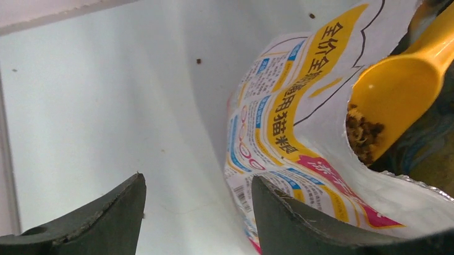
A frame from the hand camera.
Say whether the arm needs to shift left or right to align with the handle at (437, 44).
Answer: right
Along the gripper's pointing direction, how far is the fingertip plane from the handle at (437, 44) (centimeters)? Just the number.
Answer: 9
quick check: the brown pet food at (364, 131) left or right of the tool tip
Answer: right
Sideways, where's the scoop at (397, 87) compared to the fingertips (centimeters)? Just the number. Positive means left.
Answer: -15
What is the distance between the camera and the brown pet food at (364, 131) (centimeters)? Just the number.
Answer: 22
